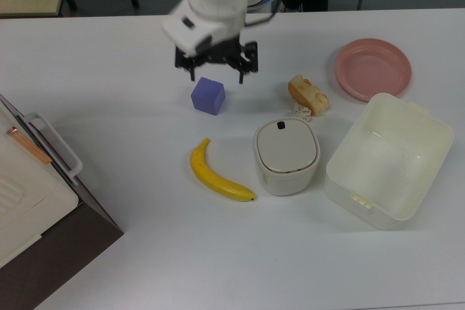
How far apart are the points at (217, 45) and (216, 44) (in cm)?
0.2
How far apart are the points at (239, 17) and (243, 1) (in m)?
0.03
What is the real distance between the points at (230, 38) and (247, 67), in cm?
11.6
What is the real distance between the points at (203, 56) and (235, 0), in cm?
16.0
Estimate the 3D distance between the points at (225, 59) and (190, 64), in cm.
7.0
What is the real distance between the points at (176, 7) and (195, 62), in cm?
13.7
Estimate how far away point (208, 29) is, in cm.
54.9
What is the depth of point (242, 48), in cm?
67.2
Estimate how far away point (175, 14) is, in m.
0.55
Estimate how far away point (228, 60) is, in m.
0.68
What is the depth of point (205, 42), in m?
0.57
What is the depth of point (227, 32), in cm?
57.7
